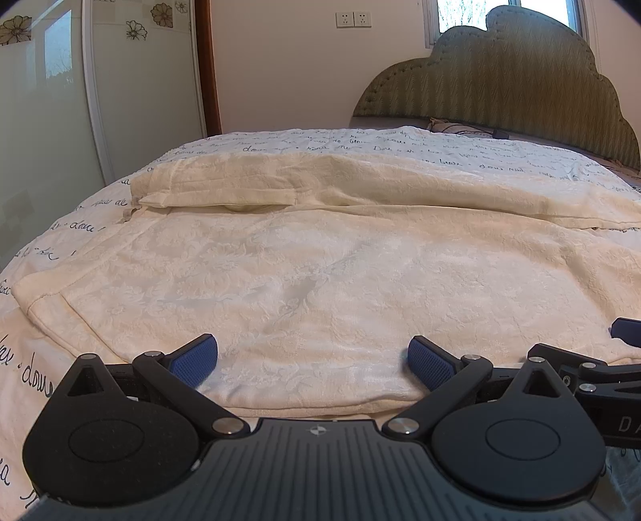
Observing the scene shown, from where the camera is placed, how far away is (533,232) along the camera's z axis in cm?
22.1

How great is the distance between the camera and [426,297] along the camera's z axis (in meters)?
0.171

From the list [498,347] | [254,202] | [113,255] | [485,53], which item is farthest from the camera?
[485,53]

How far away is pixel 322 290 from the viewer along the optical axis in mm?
178

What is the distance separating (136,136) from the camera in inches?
34.96

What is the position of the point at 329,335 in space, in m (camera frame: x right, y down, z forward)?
(0.007, 0.034, 0.151)

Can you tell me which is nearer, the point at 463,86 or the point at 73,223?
the point at 73,223

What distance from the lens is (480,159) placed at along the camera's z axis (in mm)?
479

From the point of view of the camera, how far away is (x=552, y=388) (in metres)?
0.065

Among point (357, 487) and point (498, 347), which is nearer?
point (357, 487)

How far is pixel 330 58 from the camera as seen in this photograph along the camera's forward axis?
1223 millimetres

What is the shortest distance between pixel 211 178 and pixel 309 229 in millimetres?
138

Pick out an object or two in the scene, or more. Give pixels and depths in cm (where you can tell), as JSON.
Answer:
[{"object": "glass sliding door", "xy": [40, 120]}, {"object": "pillow", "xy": [452, 126], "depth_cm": 113.4}, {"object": "green padded headboard", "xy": [521, 80], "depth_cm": 105.5}]

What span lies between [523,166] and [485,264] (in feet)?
1.422

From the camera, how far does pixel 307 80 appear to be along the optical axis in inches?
51.32

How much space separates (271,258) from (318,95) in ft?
4.706

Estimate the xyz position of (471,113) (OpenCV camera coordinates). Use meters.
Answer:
(0.798, -0.801, 1.229)

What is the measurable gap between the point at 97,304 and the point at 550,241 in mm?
364
